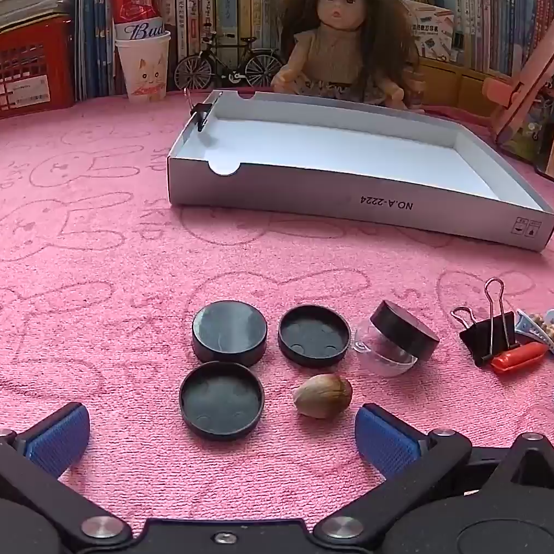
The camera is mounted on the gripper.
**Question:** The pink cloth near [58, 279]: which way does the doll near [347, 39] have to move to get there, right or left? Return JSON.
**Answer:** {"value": "left"}

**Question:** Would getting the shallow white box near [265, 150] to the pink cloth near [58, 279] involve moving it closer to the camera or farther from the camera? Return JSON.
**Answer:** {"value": "closer"}

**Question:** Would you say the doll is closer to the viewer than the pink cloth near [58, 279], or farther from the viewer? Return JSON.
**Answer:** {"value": "farther"}

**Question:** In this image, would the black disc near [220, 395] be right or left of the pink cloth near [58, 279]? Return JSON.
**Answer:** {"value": "right"}

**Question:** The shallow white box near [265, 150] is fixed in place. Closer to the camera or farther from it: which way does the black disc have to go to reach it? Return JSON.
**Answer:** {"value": "farther"}

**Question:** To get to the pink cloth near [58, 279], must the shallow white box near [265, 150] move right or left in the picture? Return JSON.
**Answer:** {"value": "left"}

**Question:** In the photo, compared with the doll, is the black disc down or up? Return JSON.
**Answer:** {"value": "down"}

